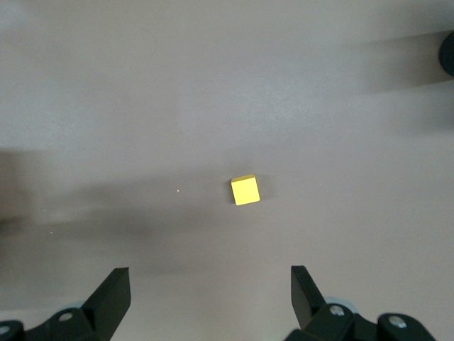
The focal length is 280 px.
The small yellow cube lies ahead of the gripper tips, along the gripper axis, by 388 mm.
Compared with the jaws, the small yellow cube is off to the right.
